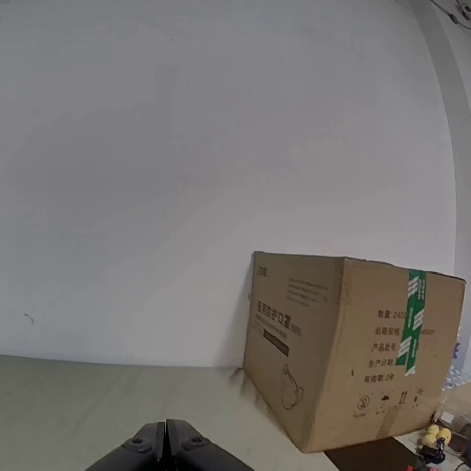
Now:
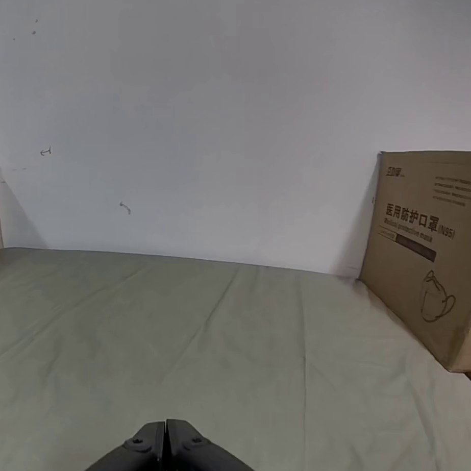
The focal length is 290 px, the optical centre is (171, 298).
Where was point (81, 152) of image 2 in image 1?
out of view
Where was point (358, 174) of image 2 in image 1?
[233, 276]
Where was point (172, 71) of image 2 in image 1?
[66, 195]
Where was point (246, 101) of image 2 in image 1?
[128, 221]
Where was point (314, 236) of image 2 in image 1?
[194, 334]
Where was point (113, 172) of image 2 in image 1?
[18, 286]
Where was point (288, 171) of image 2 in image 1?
[166, 281]
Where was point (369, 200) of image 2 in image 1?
[245, 297]
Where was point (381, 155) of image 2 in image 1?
[254, 255]
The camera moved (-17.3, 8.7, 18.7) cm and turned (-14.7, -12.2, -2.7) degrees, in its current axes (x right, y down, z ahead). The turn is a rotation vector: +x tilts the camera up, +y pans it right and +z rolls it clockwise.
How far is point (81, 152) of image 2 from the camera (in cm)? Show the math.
Same point in image 1: out of view, so can't triangulate
Depth by eye ≈ 96.3 cm
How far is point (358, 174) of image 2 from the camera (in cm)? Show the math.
Same point in image 1: (233, 276)
Lens distortion: too large to triangulate
Depth by eye ≈ 84.6 cm
